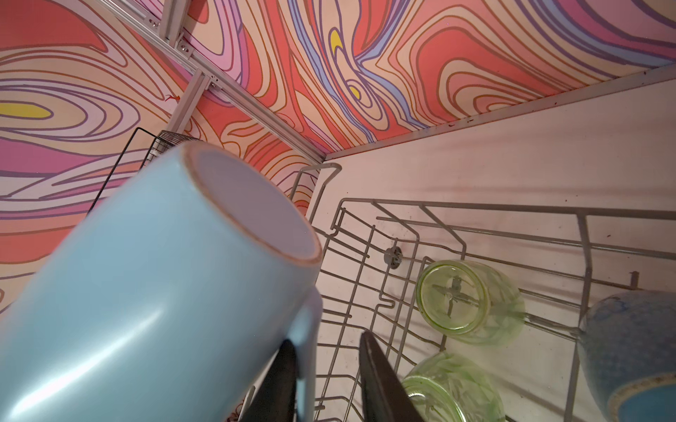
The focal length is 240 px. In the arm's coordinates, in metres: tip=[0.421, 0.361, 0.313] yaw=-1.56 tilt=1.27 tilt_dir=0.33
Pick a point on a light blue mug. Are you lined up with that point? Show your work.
Light blue mug: at (146, 273)
Spot straight below the gripper: (321, 345)
Offset right in the image ~ 0.009 m (measured parallel to the ground, though from here the point appears left of the landing spot)
Offset up in the image ~ 0.005 m
Image right, in the arm's axes = (cos(yaw), sin(yaw)) = (cos(-1.56), sin(-1.56)) = (0.011, -1.000)
Image up, in the arm's axes = (-sin(yaw), cos(yaw)) = (1.000, 0.011)
Move = offset right * image right + offset up * image up = 0.009 * (0.011, -1.000) + 0.005 * (1.000, 0.011) = (0.005, -0.009) m
Goal = tip + move = (0.421, 0.361) + (0.005, -0.009) = (0.426, 0.352) m
Length of the move = sqrt(0.005**2 + (-0.009)**2) = 0.010 m
Lined up (within 0.02 m)? 0.010 < 0.02, so yes
